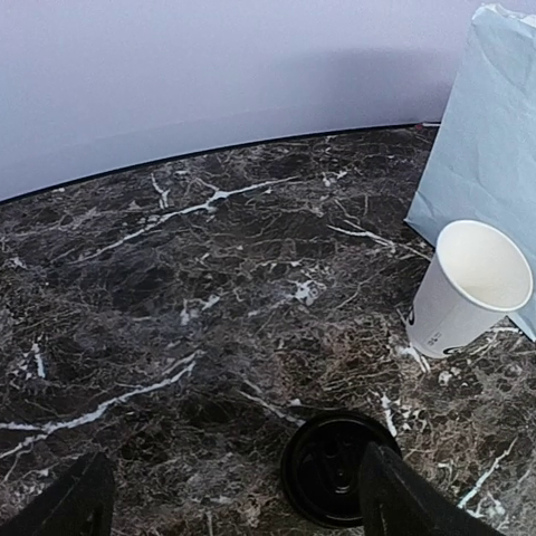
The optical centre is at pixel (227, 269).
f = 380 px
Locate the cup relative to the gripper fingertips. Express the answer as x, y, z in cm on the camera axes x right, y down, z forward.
(22.3, -4.3, 20.5)
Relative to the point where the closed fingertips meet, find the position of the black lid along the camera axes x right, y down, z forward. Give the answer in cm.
(6.9, 8.5, 16.7)
